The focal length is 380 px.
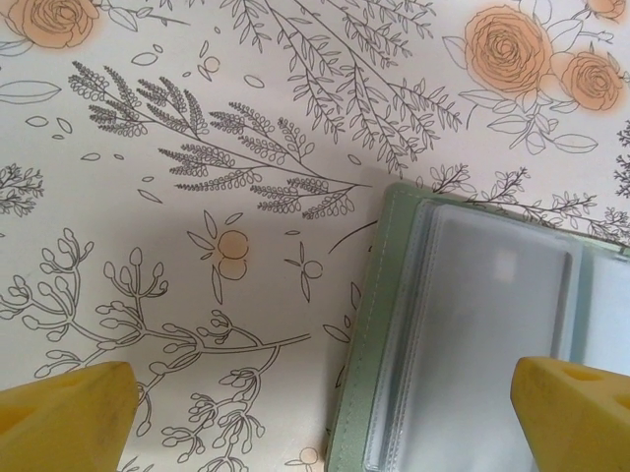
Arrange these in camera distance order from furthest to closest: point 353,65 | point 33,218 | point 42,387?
point 353,65 → point 33,218 → point 42,387

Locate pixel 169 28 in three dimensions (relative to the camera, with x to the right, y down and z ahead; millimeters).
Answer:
(-55, -77, 141)

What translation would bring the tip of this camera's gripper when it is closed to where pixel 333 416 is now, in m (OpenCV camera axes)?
(0.003, 0.029, 0.040)

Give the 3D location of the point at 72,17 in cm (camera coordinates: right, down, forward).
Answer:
(-8.8, -7.9, 13.6)

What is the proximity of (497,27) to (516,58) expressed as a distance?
16mm

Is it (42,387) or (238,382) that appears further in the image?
(238,382)

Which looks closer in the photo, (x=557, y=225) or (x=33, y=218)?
(x=33, y=218)

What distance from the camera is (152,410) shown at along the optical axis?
0.411 feet

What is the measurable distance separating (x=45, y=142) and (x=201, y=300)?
76 millimetres

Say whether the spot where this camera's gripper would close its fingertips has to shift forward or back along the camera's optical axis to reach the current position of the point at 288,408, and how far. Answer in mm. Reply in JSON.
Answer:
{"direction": "forward", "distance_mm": 38}

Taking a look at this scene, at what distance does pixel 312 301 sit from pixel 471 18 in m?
0.135

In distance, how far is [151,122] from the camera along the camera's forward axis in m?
0.136

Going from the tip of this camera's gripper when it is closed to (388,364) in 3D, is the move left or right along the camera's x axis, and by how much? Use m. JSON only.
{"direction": "right", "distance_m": 0.023}

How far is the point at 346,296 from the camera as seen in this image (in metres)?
0.139

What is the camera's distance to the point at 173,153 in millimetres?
136

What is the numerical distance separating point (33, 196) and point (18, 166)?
1.1cm

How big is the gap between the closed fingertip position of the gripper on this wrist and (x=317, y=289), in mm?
46

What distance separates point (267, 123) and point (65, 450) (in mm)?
112

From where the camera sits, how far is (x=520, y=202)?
153mm

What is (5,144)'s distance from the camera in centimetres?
12.8

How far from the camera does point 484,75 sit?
0.516 ft

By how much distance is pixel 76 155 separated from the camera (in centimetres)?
13.1

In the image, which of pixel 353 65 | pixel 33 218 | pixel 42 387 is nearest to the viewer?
pixel 42 387

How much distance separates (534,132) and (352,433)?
0.138m

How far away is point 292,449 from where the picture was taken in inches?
5.12

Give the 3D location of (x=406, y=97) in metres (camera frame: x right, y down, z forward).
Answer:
(0.035, -0.055, 0.151)

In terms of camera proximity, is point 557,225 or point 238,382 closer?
point 238,382
